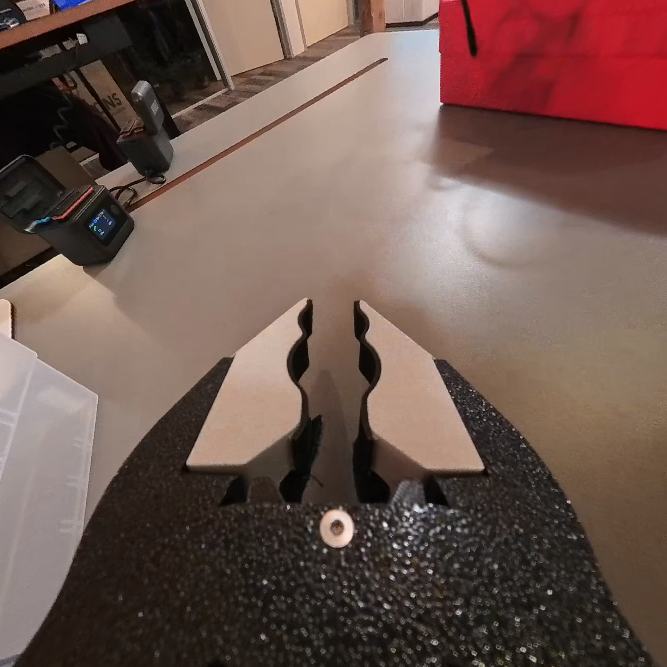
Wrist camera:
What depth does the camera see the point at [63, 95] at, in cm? 112.6 centimetres.
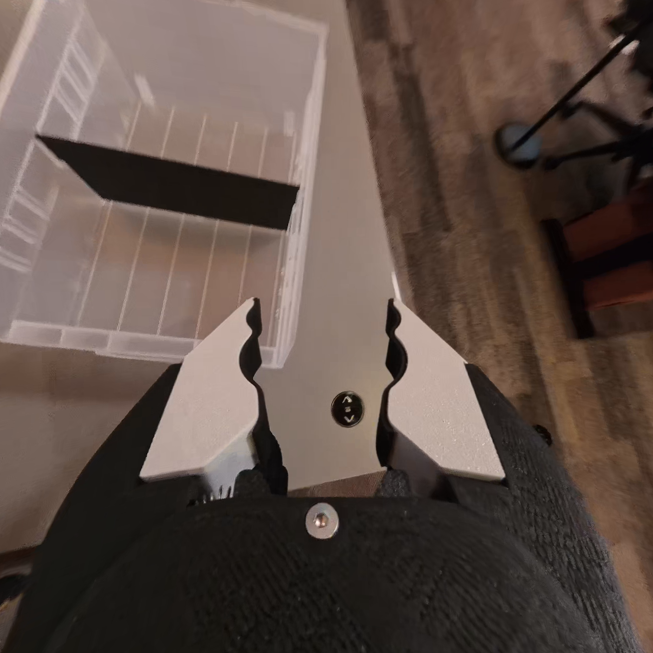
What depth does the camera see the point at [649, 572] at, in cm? 107.2 centimetres.
